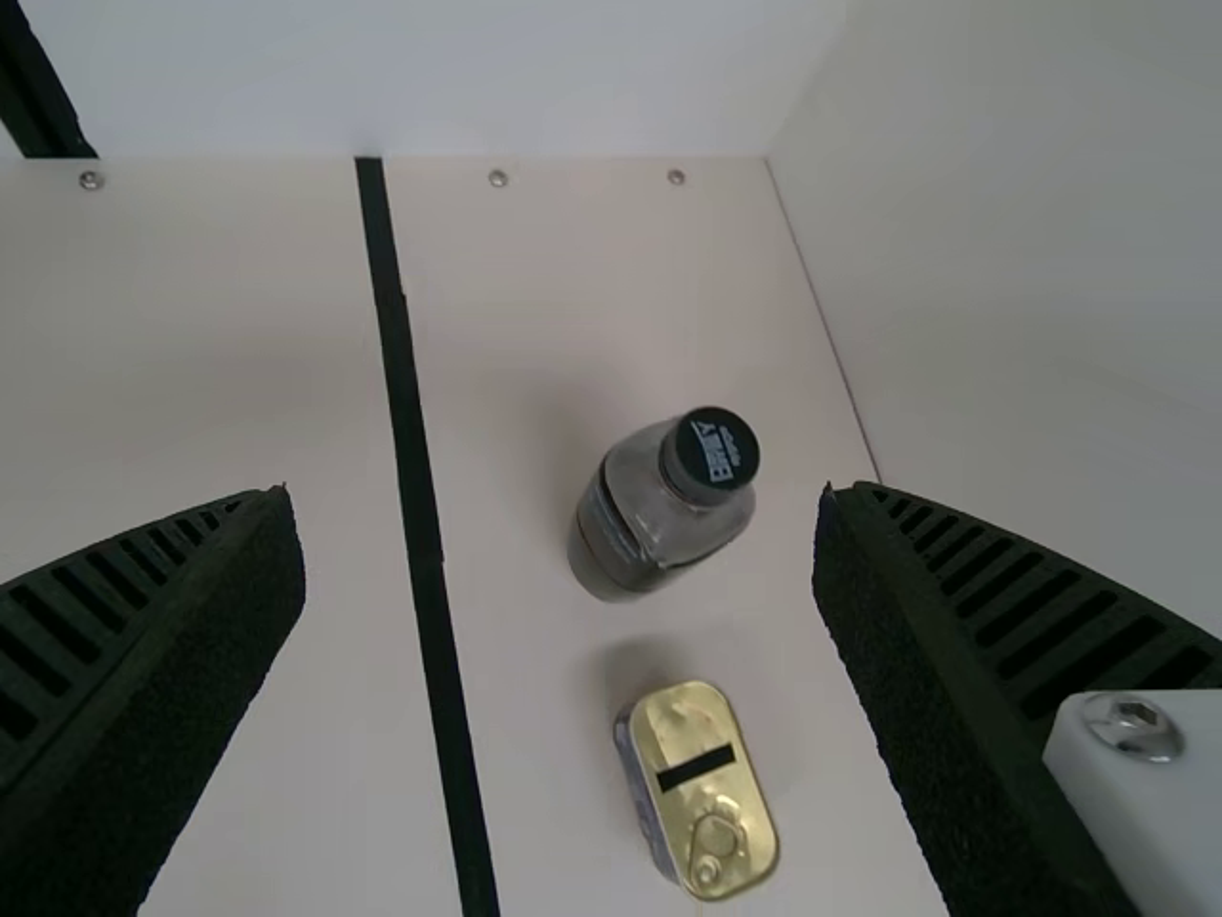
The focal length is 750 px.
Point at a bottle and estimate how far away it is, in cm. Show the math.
Location: (661, 509)
Opposite edges: (627, 436), (698, 562)
Size in pixels = √((698 − 627)² + (562 − 436)²) = 145 px
True size ≈ 6.6 cm
Depth = focal length × true size / size in pixels = 750 × 6.6 / 145 = 34.1 cm
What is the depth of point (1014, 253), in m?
0.400
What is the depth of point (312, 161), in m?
0.508
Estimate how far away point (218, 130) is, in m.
0.474
